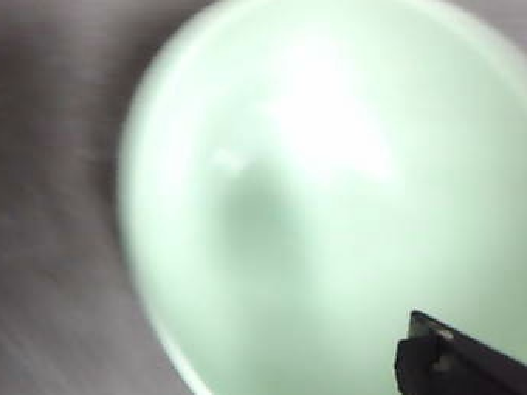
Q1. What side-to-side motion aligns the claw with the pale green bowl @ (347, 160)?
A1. 6.3 centimeters right

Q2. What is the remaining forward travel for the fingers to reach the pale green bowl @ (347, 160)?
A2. around 11.9 centimeters

